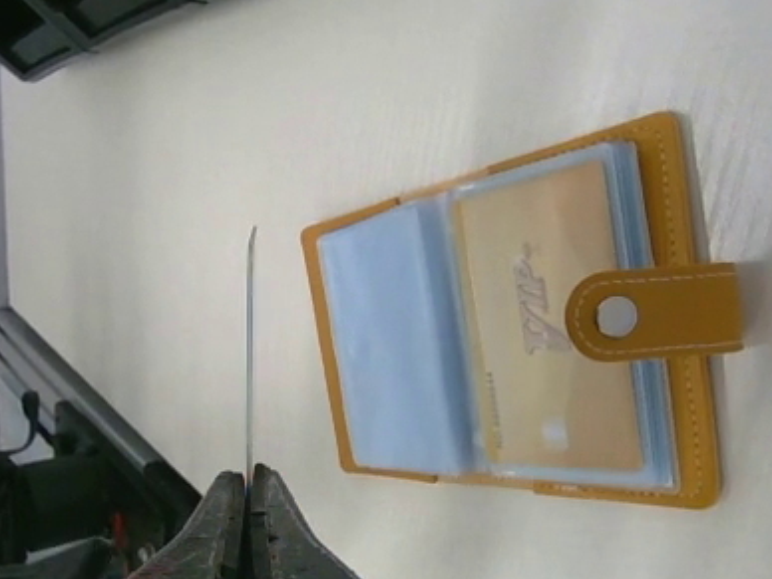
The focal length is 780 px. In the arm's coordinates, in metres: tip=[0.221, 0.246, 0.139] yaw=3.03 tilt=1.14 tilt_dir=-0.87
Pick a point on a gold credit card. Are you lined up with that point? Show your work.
Gold credit card: pixel (560, 410)
Where the gripper would land, going straight down: (620, 407)
Offset right in the picture ~ -0.019 m
Offset up in the picture ~ -0.005 m
Picture right, in the arm's axes = (cos(yaw), sin(yaw)) = (cos(3.03), sin(3.03)) = (-0.994, 0.111)
Picture up, in the arm's axes = (-sin(yaw), cos(yaw)) = (-0.111, -0.994)
Move = offset right * picture right + offset up * picture up = -0.019 * (-0.994, 0.111) + (-0.005) * (-0.111, -0.994) = (0.019, 0.003) m
Target = tip + move = (0.221, 0.246) + (0.019, 0.003) = (0.240, 0.249) m
Distance to move = sqrt(0.019**2 + 0.003**2) = 0.019 m
Lined up (within 0.02 m)? 0.019 < 0.02, so yes
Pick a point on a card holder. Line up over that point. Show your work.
Card holder: pixel (520, 317)
Where the gripper would land, going straight down: (620, 407)
Offset right in the picture ~ -0.033 m
Offset up in the picture ~ 0.020 m
Picture right, in the arm's axes = (cos(yaw), sin(yaw)) = (cos(3.03), sin(3.03)) = (-0.994, 0.111)
Picture up, in the arm's axes = (-sin(yaw), cos(yaw)) = (-0.111, -0.994)
Move = offset right * picture right + offset up * picture up = -0.033 * (-0.994, 0.111) + 0.020 * (-0.111, -0.994) = (0.031, -0.024) m
Target = tip + move = (0.221, 0.246) + (0.031, -0.024) = (0.252, 0.222) m
Distance to move = sqrt(0.031**2 + (-0.024)**2) = 0.039 m
Already lined up (within 0.02 m)? 0.039 >= 0.02, so no
